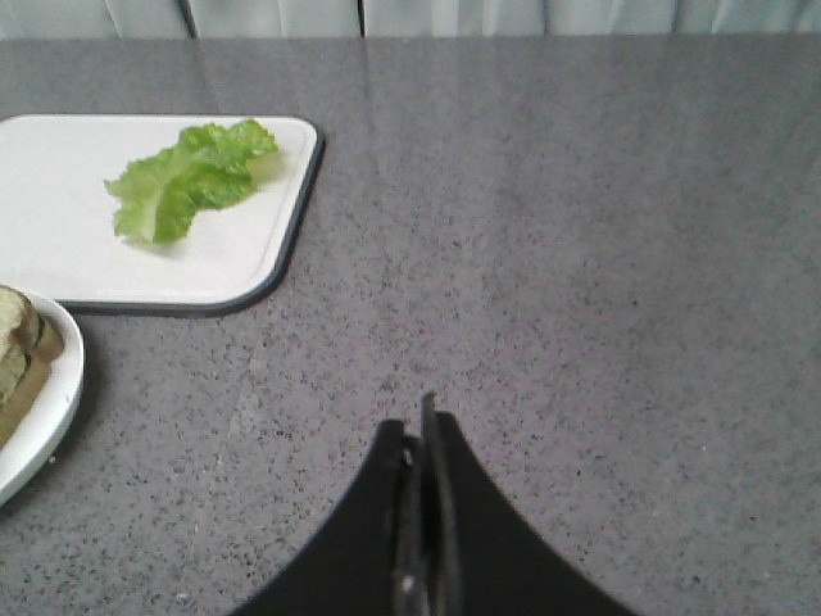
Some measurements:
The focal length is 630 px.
<question>Assuming the fingertips can cover 200mm in a straight line, is the white plate at (35, 439) close enough for them to reach?
[1] No [2] Yes</question>
<answer>[1]</answer>
<question>are the fingers sitting to the left of the bread at (30, 340)?
[1] No [2] Yes</question>
<answer>[1]</answer>
<question>Within the camera frame, is the bread at (30, 340) situated up or down from the white plate at (35, 439)?
[1] down [2] up</question>
<answer>[2]</answer>
<question>Is advancing the gripper 500mm too little to take its fingertips up to the bread at (30, 340)?
[1] No [2] Yes</question>
<answer>[1]</answer>
